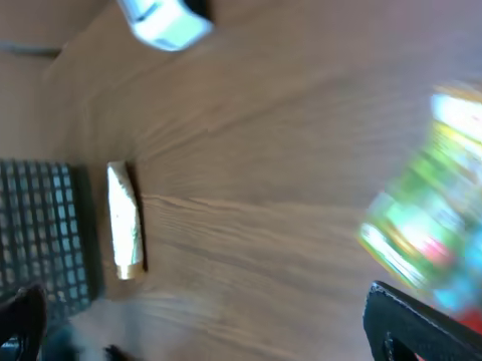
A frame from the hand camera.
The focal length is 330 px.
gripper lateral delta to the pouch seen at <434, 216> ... Right: 137 millimetres.
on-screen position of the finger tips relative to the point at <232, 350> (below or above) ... Above.
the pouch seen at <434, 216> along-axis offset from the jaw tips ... 96 millimetres.
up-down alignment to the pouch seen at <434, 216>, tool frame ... Down: 30 millimetres.
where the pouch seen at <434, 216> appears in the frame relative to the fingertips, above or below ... Above.
